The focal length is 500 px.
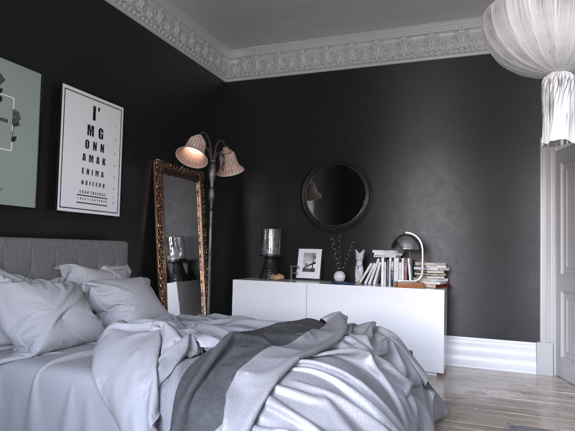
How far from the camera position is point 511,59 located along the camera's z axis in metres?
2.70

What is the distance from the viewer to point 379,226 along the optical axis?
19.6 ft

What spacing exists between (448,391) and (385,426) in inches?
101

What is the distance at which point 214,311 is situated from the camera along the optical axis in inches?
259

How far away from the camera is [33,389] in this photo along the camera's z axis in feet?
8.96

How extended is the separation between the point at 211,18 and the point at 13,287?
3.93m

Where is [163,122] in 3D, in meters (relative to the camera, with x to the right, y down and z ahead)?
(-1.37, -1.14, 5.49)

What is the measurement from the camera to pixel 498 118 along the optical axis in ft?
18.3

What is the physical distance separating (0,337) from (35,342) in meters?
0.32

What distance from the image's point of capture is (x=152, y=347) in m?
2.73

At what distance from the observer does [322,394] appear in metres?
2.25

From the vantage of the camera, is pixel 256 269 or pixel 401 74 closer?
pixel 401 74

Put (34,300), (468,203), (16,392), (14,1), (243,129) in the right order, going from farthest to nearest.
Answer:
(243,129), (468,203), (14,1), (34,300), (16,392)

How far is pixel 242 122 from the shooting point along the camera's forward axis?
670cm

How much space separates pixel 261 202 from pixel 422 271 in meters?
2.31

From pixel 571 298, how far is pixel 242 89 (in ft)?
15.2

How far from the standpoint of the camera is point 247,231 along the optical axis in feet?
21.6

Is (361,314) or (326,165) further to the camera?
(326,165)

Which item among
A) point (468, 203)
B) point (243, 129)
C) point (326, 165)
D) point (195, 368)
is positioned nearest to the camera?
point (195, 368)

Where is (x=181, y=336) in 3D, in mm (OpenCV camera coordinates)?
(-621, 648, 2906)

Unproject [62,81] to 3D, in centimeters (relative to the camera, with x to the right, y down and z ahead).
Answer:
(-184, -118, 408)

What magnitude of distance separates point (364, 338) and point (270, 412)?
129 cm

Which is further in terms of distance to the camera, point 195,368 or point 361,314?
point 361,314
